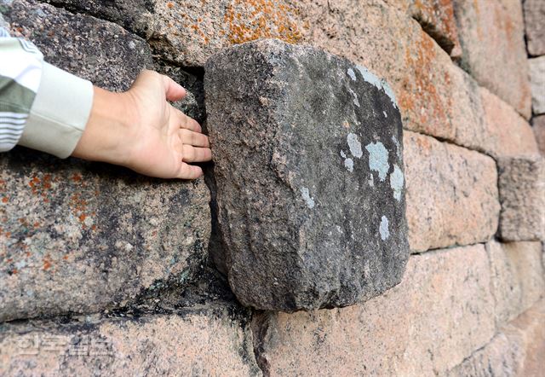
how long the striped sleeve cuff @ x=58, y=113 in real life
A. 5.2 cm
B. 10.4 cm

B

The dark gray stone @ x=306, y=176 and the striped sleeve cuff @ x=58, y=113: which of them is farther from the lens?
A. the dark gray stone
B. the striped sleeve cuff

A

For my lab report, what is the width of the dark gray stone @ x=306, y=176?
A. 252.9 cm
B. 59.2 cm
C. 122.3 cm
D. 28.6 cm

D

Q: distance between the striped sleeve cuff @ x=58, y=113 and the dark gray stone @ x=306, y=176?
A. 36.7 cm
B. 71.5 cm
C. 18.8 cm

A

